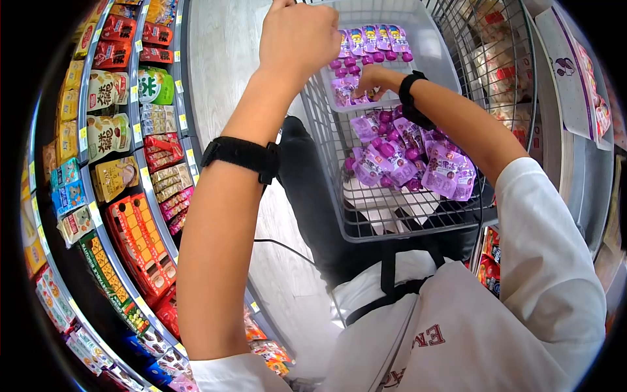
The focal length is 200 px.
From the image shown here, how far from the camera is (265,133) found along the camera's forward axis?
147 mm

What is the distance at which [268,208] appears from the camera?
1.103 metres

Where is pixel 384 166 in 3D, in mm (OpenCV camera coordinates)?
(128, -88, 441)

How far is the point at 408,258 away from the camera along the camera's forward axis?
432 mm

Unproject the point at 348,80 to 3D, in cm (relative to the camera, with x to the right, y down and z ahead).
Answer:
(5.1, -32.0, 44.7)

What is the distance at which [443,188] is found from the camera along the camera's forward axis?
36.2cm

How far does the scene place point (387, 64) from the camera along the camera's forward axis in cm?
45.7

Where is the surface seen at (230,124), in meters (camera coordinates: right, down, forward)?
(-0.085, -0.070, 0.149)

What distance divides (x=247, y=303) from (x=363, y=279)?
1141 mm

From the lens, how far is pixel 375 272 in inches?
16.98

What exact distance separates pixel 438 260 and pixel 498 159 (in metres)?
0.331

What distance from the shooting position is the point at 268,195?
41.91 inches

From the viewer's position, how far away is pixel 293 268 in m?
1.281

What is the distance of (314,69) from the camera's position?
0.172 meters
